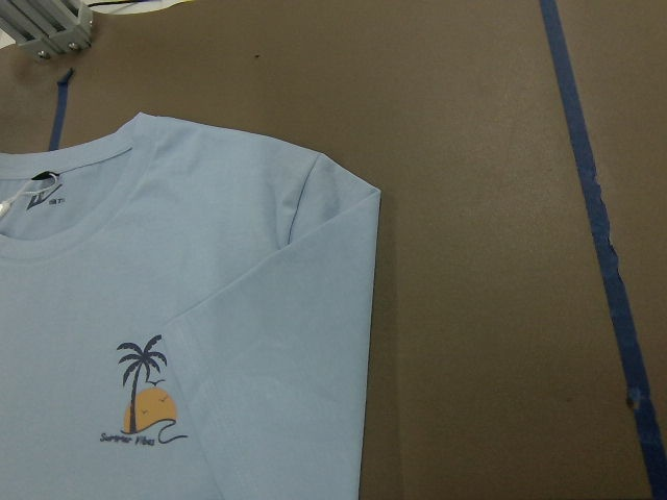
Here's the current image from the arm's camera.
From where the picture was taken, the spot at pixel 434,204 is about 306 mm away.
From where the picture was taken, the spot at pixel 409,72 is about 343 mm away.
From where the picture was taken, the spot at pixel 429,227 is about 301 mm away.
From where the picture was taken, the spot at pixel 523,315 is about 271 mm away.
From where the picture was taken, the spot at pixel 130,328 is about 332 mm away.
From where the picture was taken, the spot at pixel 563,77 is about 311 mm away.
